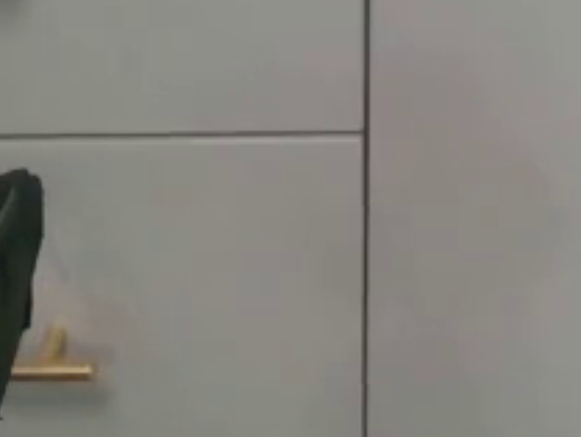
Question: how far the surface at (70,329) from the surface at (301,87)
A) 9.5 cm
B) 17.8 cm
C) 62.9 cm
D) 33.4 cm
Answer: B) 17.8 cm

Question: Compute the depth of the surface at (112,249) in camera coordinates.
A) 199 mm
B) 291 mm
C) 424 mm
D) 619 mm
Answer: C) 424 mm

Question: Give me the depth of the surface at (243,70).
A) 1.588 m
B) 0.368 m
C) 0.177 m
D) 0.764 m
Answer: B) 0.368 m

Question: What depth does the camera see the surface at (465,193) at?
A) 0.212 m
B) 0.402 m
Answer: B) 0.402 m

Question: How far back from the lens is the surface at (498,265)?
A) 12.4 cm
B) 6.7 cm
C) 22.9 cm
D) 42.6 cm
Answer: D) 42.6 cm

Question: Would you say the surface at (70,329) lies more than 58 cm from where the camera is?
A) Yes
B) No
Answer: B) No

